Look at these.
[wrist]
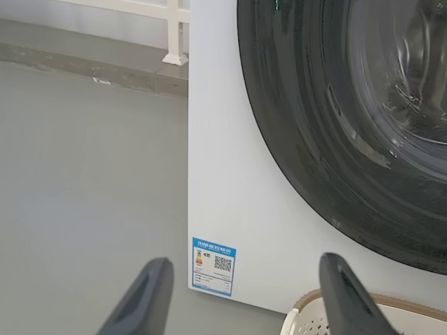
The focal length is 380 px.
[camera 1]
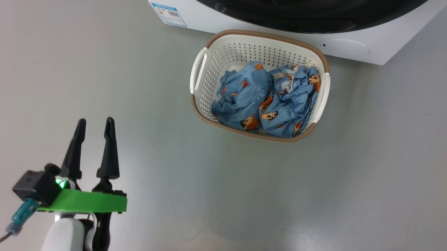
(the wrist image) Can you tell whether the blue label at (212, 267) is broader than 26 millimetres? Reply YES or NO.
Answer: YES.
